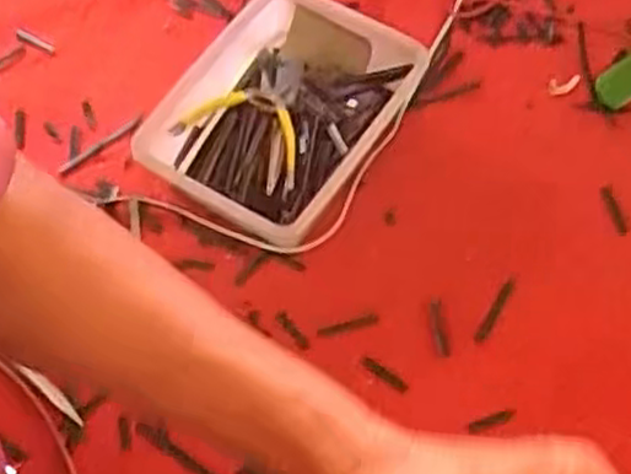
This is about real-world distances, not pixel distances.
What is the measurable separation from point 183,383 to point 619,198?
2.404ft

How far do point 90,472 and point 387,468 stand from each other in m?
0.607

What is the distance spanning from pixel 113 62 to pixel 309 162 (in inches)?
13.20

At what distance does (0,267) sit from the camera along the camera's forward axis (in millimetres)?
362

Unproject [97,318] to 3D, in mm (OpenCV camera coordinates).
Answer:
(-86, 32, 359)

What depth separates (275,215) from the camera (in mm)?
926

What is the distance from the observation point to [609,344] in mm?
908

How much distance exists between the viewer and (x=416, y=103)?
1036mm

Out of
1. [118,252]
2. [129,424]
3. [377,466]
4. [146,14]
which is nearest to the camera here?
[377,466]

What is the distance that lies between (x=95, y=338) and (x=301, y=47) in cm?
79.8

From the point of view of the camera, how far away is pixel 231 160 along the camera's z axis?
0.992 meters

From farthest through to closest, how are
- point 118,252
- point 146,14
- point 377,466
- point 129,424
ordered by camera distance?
point 146,14, point 129,424, point 118,252, point 377,466

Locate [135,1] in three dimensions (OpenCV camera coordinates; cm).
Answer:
(-22.2, -29.0, 111.9)

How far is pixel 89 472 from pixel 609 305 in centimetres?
54.4

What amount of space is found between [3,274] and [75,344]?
1.58 inches

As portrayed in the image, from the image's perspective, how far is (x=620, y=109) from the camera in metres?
0.997

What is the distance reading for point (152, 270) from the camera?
14.80 inches

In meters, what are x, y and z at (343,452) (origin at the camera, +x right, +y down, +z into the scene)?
(0.010, 0.077, 0.325)

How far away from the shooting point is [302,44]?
1.103 metres

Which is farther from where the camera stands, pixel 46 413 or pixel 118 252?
pixel 46 413

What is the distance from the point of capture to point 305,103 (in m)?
1.020

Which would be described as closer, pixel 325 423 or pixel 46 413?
pixel 325 423
